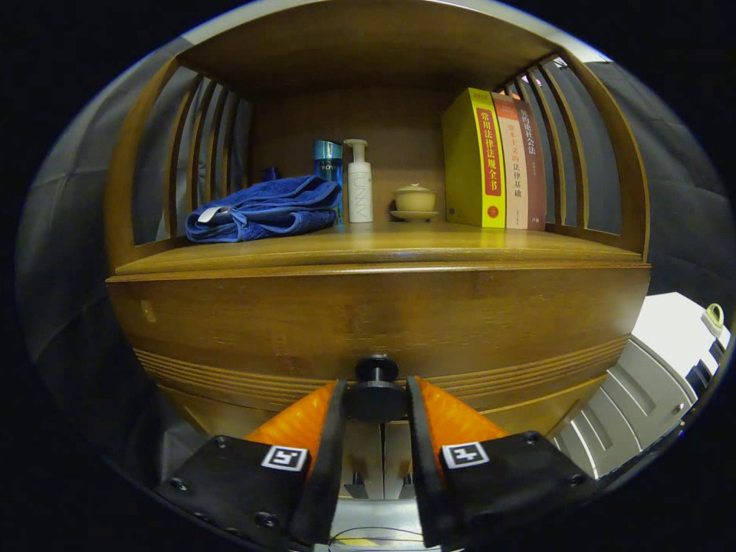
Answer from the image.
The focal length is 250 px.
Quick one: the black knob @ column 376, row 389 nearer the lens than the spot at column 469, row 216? Yes.
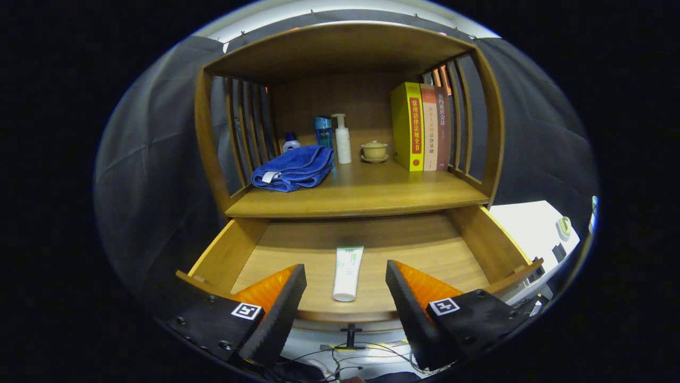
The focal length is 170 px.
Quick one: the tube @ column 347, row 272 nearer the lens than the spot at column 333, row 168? Yes.
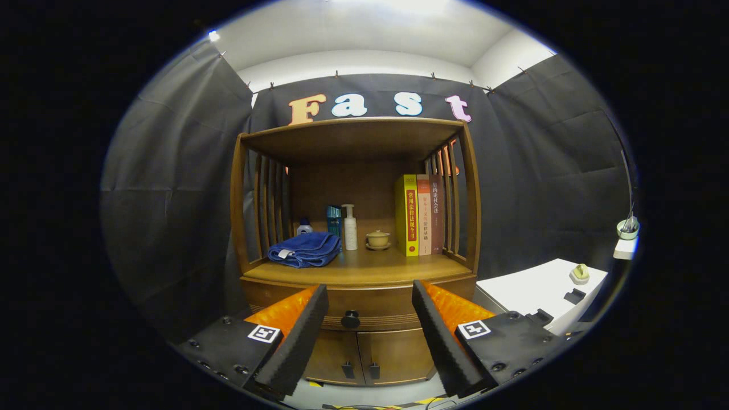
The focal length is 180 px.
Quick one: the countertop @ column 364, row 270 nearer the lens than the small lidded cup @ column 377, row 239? Yes.
